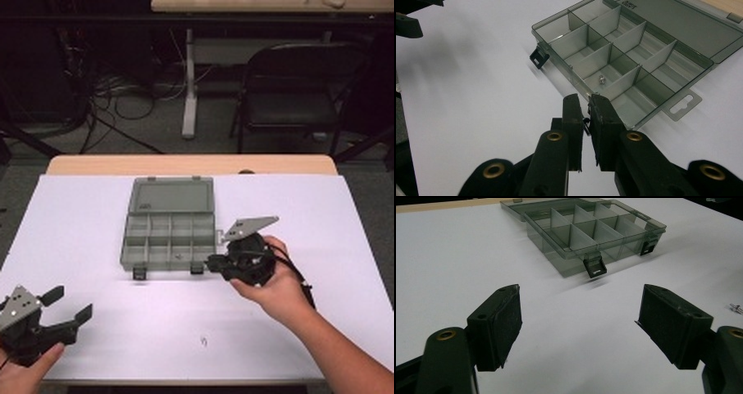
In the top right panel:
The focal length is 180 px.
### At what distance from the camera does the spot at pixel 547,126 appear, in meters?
0.217

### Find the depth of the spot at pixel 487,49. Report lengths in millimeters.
299

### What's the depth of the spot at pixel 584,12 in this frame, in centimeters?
28.9

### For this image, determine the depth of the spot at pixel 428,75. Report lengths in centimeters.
28.0

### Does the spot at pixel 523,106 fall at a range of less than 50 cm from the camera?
Yes.

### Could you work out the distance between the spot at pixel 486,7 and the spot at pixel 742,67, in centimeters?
44.6

